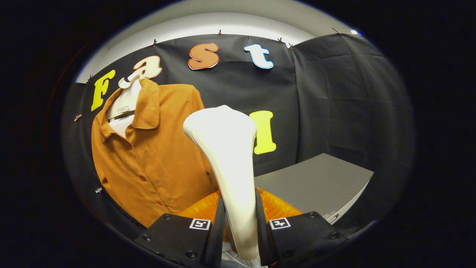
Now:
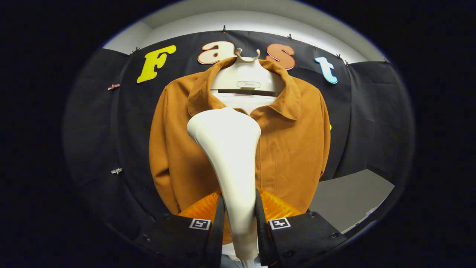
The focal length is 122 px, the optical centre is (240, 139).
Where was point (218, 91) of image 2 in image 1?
[114, 118]
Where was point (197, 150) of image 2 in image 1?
[111, 163]
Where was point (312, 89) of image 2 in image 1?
[180, 91]
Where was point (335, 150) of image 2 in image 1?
[286, 137]
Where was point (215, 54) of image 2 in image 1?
[143, 71]
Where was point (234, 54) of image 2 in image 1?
[158, 67]
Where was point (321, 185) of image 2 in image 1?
hidden
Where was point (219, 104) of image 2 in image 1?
[109, 131]
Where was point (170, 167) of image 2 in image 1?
[107, 176]
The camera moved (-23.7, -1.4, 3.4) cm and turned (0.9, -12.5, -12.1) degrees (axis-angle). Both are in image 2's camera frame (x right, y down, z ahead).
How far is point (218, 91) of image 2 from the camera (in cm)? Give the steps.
Match in image 1: (114, 118)
Lens distortion: too large to triangulate
Estimated depth: about 22.7 cm
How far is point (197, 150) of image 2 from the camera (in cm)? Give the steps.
Match in image 1: (111, 163)
Lens distortion: too large to triangulate
Estimated depth: about 21.2 cm
